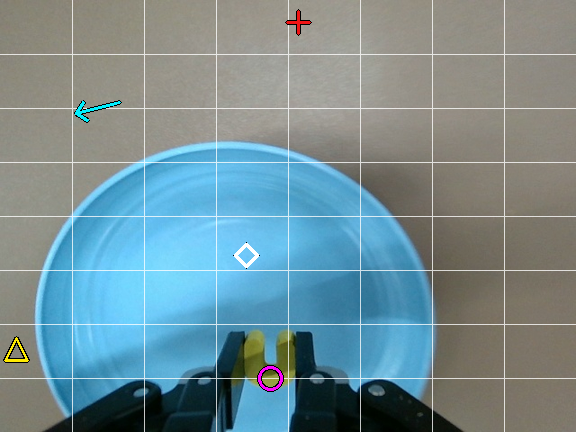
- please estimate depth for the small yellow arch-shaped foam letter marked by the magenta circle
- 14.2 cm
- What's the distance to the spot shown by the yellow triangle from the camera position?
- 20.1 cm
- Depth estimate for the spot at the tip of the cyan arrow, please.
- 17.6 cm
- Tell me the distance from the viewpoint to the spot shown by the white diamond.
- 18.3 cm
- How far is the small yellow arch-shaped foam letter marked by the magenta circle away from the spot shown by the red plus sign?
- 16.3 cm
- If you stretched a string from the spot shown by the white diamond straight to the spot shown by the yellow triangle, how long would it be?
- 14.8 cm
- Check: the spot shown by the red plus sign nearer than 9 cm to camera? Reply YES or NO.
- NO
